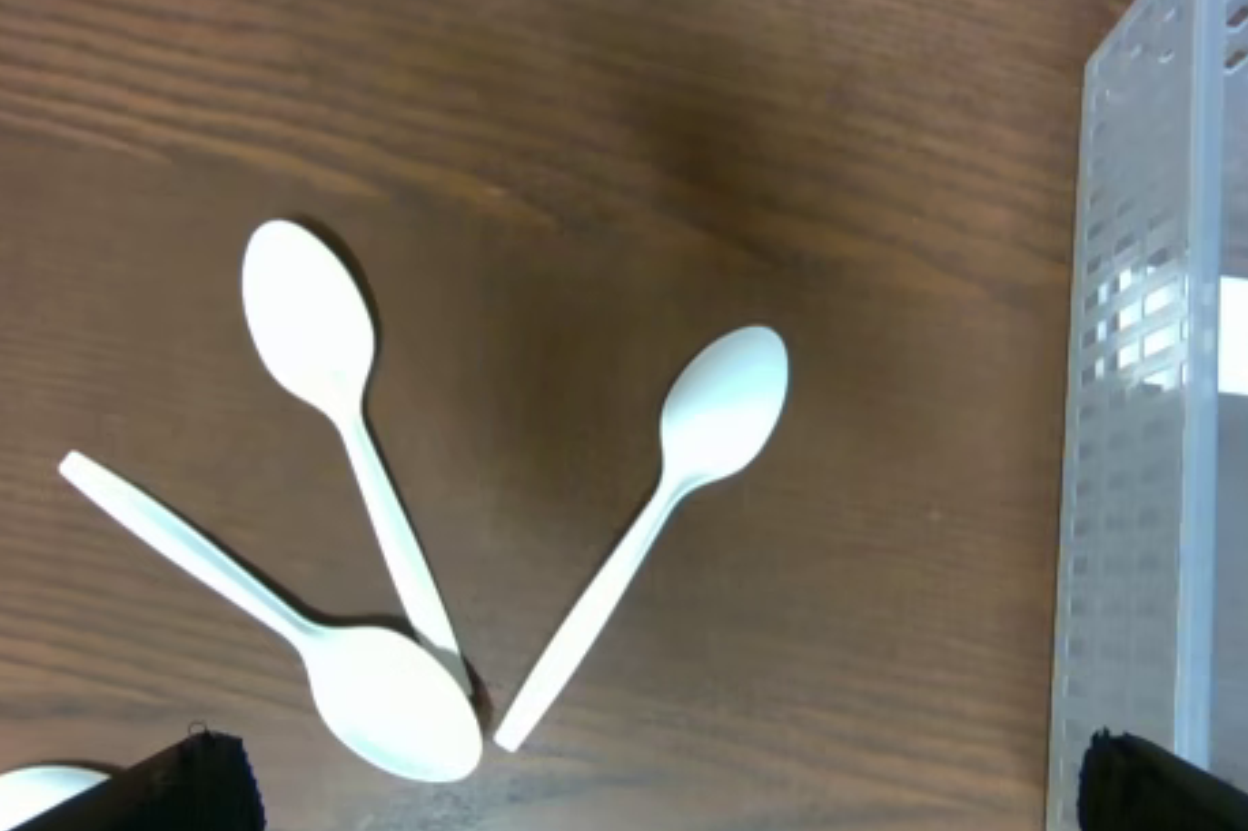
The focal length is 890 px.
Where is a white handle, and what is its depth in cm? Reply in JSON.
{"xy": [145, 519], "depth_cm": 28.9}
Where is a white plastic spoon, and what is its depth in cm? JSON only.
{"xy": [726, 396], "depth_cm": 31.0}
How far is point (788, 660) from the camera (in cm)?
30.3
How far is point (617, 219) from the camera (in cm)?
31.8
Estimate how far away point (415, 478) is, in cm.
30.0
